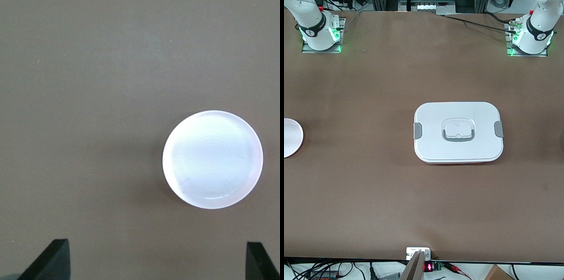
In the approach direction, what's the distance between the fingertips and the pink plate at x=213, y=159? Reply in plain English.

The remaining forward travel before the fingers are even with the pink plate at x=213, y=159 is 398 millimetres.

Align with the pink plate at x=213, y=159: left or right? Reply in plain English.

To bring the tool in line with the pink plate at x=213, y=159, nudge it right.

